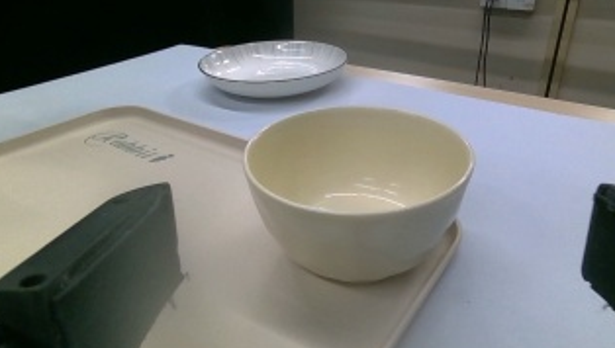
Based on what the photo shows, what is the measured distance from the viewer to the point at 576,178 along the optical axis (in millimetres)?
301

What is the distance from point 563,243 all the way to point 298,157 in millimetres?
172

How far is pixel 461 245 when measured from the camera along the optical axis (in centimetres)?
25.2

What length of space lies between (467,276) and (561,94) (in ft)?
4.639

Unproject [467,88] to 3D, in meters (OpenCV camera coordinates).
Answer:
(0.207, -0.110, 0.533)

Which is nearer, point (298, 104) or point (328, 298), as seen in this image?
point (328, 298)

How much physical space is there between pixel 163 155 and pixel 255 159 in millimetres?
155

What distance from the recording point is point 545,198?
28.4cm

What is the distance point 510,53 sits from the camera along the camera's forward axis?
1390 millimetres

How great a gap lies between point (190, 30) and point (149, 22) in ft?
0.426

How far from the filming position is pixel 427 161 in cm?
26.5

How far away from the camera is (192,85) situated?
0.542 meters

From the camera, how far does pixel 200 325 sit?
21.4 cm

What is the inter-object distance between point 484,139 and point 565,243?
0.141 m

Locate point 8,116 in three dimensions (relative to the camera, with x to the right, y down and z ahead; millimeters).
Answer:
(-322, -63, 486)

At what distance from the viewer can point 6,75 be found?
85.0 cm

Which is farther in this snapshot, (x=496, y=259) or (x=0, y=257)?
(x=0, y=257)

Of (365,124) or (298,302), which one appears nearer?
(298,302)

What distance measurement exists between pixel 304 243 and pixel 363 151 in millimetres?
103

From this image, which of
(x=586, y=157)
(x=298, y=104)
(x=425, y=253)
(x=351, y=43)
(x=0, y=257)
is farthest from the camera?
(x=351, y=43)

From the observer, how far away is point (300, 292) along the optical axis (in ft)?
0.746

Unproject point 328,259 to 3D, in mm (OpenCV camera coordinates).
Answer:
(11, 42, 210)

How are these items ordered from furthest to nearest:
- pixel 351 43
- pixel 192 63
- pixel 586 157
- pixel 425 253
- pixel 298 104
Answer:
1. pixel 351 43
2. pixel 192 63
3. pixel 298 104
4. pixel 586 157
5. pixel 425 253
